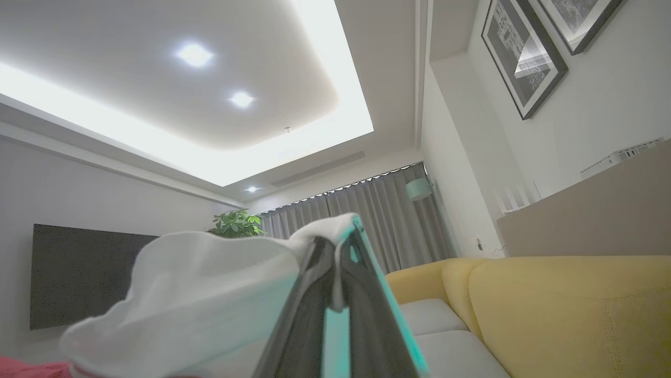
Pixel column 173, row 154 sits 9.3 ft from the camera.
Of pixel column 331, row 34 and pixel column 384, row 234, the lower depth value goes to pixel column 331, row 34.
The estimated depth of pixel column 446, row 269 from the camera is 7.2 ft.
Seen from the camera, pixel column 433, row 192 lies at a depth of 11.4 ft.
Relative to the camera, pixel column 621, row 326 sits at a depth of 1.3 ft.
The scene depth at pixel column 445, row 102 is 6.0 ft.
